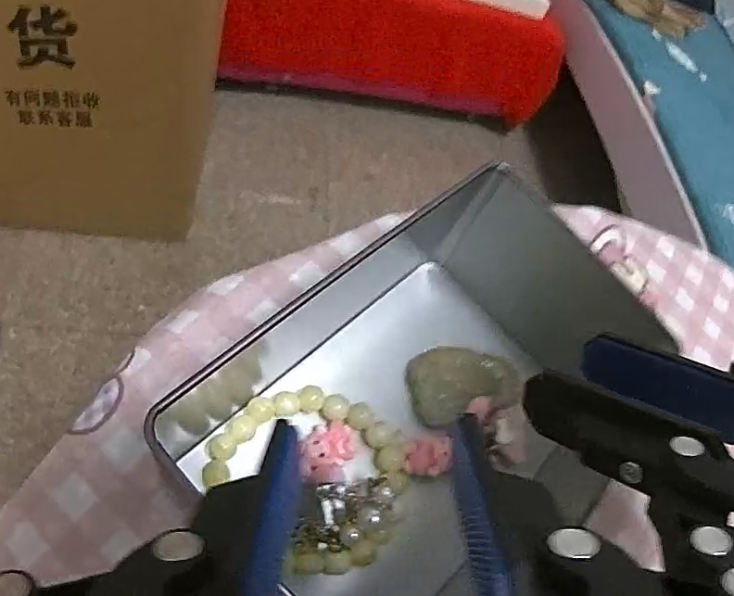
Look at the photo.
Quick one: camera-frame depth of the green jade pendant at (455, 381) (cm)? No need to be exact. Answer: About 21 cm.
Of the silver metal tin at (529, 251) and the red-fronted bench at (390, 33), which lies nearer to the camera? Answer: The silver metal tin.
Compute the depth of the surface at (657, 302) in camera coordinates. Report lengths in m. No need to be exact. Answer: About 0.28 m.
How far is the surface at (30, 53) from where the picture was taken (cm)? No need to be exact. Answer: About 62 cm.
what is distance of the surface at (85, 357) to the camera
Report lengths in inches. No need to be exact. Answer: About 34 in.
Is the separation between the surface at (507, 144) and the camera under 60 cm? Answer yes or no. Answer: No.
